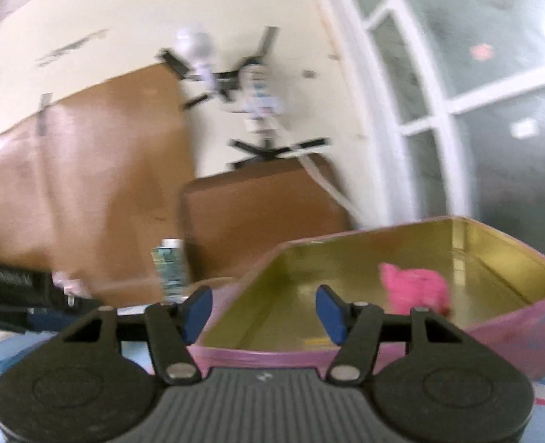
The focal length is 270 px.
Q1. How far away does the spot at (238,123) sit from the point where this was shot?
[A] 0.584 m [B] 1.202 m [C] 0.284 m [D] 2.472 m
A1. [A] 0.584 m

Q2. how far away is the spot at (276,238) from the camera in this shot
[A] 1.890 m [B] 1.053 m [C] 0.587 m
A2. [C] 0.587 m

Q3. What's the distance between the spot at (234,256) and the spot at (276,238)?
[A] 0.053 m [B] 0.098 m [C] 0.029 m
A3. [B] 0.098 m

